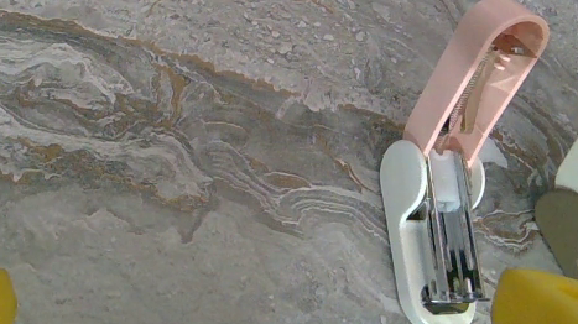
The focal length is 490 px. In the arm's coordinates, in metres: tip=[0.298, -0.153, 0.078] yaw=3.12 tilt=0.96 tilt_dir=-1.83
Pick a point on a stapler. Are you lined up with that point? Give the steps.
Stapler: pixel (431, 170)
Going straight down, the gripper lands at: (187, 320)
Error right in the picture ≈ 0.078 m
Error up in the picture ≈ 0.049 m
Picture right, in the arm's axes = (cos(yaw), sin(yaw)) = (cos(3.12), sin(3.12)) = (-1.000, 0.022)
Picture up, in the arm's axes = (-sin(yaw), cos(yaw)) = (-0.022, -1.000)
Move = error right × picture right + error up × picture up = 0.078 × (-1.000, 0.022) + 0.049 × (-0.022, -1.000) = (-0.079, -0.047) m
Goal = tip + move = (0.298, -0.153) + (-0.079, -0.047) = (0.219, -0.200) m
Length of the move = √((-0.079)² + (-0.047)²) = 0.092 m
Lined up (within 0.02 m)? 0.092 ≥ 0.02, so no
